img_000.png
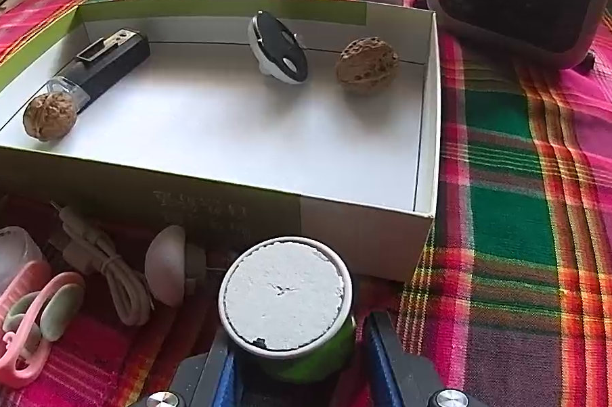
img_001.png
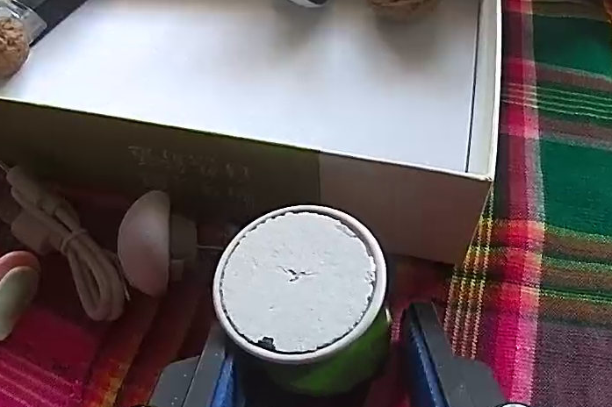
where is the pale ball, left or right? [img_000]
left

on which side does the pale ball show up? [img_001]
left

